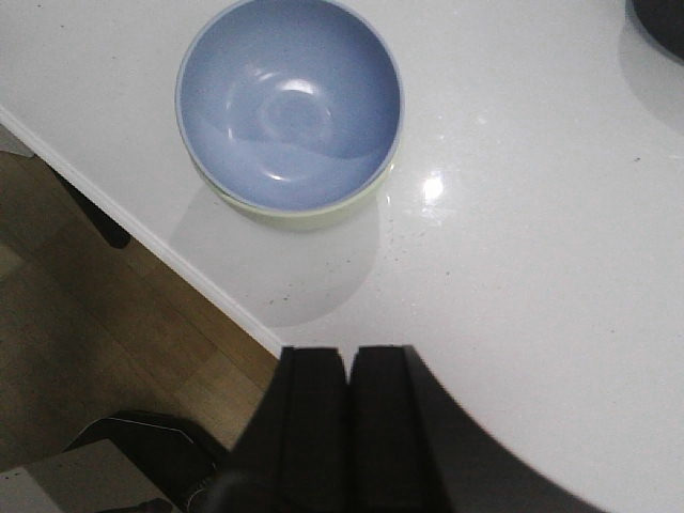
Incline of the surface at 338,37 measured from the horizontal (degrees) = 83 degrees
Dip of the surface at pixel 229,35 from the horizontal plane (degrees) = 89 degrees
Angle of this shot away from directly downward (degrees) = 25 degrees
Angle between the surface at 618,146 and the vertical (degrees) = 90 degrees
